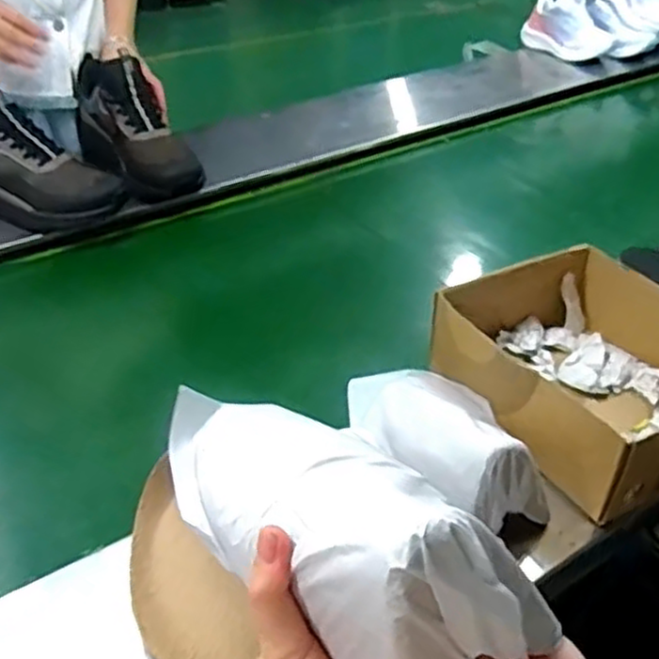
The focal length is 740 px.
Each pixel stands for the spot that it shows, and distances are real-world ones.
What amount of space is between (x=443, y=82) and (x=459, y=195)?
394 mm

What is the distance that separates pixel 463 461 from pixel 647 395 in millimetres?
273

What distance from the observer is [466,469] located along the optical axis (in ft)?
1.979

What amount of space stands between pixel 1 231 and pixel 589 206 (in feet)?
3.017

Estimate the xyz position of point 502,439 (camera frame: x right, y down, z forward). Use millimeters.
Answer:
(141, 90, 604)

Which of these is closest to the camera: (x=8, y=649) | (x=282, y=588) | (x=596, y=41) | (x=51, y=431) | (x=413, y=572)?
(x=413, y=572)

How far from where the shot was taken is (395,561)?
0.253m

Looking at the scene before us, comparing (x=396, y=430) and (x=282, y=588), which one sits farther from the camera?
(x=396, y=430)

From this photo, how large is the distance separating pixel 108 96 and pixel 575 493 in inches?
33.42

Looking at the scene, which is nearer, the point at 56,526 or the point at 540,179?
the point at 56,526

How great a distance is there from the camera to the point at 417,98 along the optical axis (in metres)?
1.437

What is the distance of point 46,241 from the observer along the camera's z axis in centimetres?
103.5

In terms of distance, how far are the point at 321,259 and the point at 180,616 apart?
61.0cm

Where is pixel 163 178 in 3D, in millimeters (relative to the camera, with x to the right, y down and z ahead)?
(-243, -219, 1101)

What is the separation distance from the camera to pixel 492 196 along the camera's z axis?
1.236 metres

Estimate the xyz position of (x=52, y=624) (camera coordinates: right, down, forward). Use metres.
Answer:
(-0.220, 0.234, 0.565)

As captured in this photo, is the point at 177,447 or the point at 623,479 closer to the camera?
the point at 177,447

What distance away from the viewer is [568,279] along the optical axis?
83.6 centimetres

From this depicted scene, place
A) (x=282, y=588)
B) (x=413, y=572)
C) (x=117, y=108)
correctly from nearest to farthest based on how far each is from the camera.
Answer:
(x=413, y=572) < (x=282, y=588) < (x=117, y=108)

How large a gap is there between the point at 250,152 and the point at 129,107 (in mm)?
219

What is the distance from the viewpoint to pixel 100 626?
574 millimetres

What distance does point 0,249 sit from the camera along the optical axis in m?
1.015

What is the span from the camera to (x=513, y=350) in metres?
0.819
